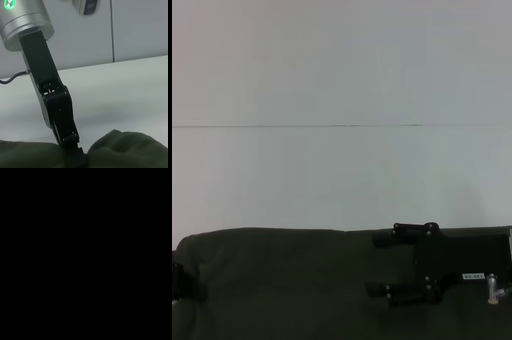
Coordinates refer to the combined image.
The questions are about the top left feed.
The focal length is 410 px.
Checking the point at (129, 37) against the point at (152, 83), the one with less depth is the point at (152, 83).
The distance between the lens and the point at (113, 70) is 77 centimeters.
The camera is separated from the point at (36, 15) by 41 centimeters.
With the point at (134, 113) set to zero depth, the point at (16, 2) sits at -18 centimeters.
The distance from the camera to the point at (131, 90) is 67 centimeters.
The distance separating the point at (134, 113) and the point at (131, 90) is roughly 9 centimeters.
